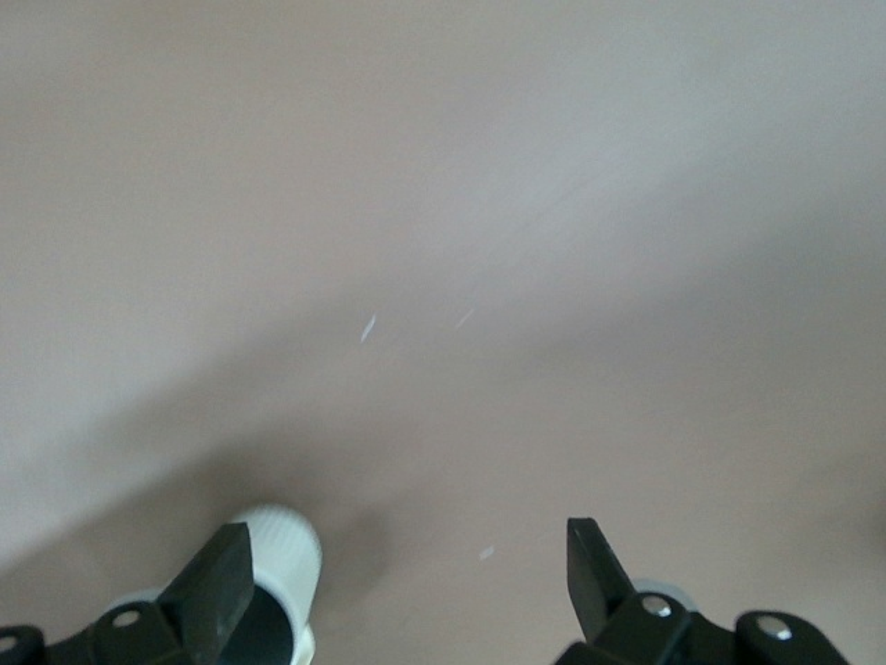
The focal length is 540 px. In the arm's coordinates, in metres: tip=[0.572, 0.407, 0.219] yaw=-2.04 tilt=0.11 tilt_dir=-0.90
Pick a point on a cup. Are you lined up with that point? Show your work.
Cup: at (280, 557)
Going straight down, the gripper lands at: (414, 412)
Gap right in the image ≈ -0.081 m
Gap up in the image ≈ -0.076 m
Image right, in the arm's axes = (cos(yaw), sin(yaw)) = (cos(-2.04), sin(-2.04)) = (-0.452, -0.892)
Image up, in the arm's axes = (-sin(yaw), cos(yaw)) = (0.892, -0.452)
Move = gap right × image right + gap up × image up = -0.081 × (-0.452, -0.892) + (-0.076) × (0.892, -0.452) = (-0.031, 0.107) m
Goal = tip + move = (0.572, 0.407) + (-0.031, 0.107) = (0.541, 0.514) m
Distance to move = √((-0.031)² + 0.107²) = 0.111 m
Lined up (within 0.02 m)? 0.111 ≥ 0.02, so no
